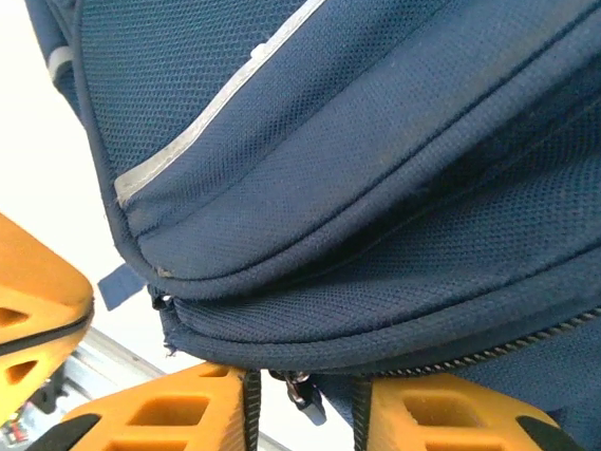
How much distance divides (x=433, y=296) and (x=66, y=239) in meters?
0.346

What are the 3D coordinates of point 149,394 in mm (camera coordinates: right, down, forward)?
(-26, 29, 71)

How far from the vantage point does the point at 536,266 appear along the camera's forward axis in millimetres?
60

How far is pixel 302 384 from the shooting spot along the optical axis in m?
0.088

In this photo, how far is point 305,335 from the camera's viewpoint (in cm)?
7.3

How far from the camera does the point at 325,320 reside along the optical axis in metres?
0.072

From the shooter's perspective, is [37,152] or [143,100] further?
[37,152]

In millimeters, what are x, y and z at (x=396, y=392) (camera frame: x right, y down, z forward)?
(17, 29, 71)

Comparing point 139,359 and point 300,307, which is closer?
point 300,307

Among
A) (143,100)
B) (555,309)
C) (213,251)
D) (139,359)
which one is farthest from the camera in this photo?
(139,359)

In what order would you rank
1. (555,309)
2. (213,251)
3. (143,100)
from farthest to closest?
1. (143,100)
2. (213,251)
3. (555,309)

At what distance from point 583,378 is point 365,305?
0.059 metres

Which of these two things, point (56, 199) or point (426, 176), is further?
point (56, 199)

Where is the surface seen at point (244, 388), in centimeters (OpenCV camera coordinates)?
(-1.0, 3.0, 7.7)

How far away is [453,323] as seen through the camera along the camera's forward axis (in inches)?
2.47

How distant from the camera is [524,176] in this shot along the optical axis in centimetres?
6.9

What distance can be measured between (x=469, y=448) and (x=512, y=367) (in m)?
0.035

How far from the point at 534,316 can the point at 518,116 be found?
31 millimetres

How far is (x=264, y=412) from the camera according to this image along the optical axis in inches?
10.37

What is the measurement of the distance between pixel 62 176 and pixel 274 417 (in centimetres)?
24.4

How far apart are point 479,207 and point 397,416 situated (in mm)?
37

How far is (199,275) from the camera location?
8.5cm

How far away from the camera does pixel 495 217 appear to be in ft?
0.225
